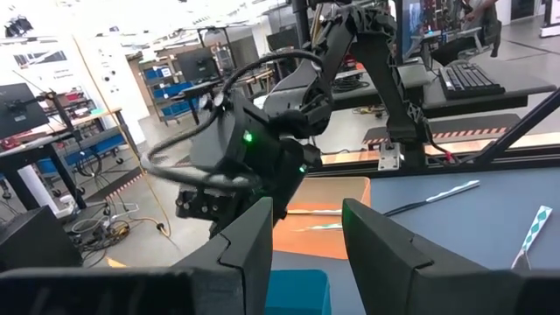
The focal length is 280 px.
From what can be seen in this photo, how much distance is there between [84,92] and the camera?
496.2cm

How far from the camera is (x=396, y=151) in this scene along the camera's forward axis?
777 millimetres

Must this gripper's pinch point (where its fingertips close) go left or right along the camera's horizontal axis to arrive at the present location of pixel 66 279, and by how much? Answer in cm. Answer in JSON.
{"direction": "left", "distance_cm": 3.7}

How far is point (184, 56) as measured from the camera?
178.72 inches

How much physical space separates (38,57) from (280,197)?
6.11 meters

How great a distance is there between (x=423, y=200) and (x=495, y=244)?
0.16 metres

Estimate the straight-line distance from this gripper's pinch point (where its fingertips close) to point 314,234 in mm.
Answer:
411

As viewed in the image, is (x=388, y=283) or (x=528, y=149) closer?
(x=388, y=283)

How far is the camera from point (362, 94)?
1045 millimetres

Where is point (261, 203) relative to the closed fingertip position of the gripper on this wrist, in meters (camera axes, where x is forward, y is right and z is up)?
(-0.010, -0.018, 0.004)

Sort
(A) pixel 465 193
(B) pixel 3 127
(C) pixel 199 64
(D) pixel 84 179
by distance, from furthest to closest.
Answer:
(C) pixel 199 64, (D) pixel 84 179, (B) pixel 3 127, (A) pixel 465 193

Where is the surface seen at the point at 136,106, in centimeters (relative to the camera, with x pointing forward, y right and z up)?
(527.1, -273.9, 101.0)

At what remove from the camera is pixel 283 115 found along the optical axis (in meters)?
0.29

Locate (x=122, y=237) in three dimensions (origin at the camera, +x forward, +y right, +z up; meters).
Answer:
(2.752, -1.570, -0.756)

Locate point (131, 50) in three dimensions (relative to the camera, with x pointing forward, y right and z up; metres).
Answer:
(5.158, -2.768, 2.018)

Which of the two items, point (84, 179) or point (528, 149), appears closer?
point (528, 149)

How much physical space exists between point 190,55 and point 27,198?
2923 millimetres

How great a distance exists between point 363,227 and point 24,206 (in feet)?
12.22

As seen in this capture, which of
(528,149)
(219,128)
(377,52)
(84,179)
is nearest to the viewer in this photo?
(219,128)

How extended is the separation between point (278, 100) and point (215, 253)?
0.923ft

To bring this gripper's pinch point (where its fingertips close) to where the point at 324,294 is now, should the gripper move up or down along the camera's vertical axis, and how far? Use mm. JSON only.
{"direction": "down", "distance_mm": 168}

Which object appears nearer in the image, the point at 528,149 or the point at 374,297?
the point at 374,297

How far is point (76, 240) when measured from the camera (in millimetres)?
2754

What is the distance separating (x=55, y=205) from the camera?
3.22m

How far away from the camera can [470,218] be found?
504mm

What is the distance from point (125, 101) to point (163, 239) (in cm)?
368.2

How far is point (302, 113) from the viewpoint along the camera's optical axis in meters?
0.30
